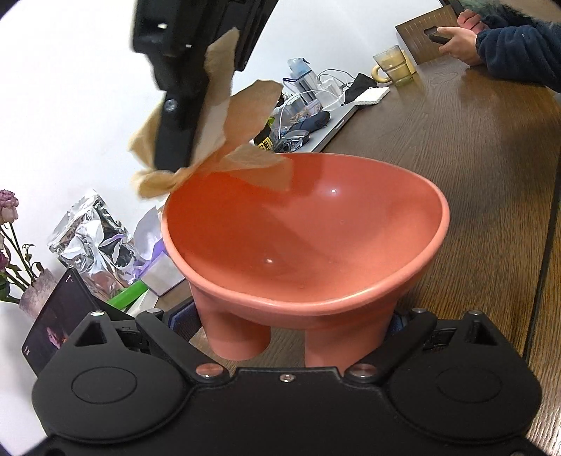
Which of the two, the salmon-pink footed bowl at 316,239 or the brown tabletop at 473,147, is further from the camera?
The brown tabletop, by depth.

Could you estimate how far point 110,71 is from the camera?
The depth is 56.1 centimeters.

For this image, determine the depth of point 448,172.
Roughly 23.2 centimeters from the viewpoint.

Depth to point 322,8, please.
106.0 centimeters.

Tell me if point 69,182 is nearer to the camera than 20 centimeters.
No

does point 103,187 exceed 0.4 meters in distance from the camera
Yes

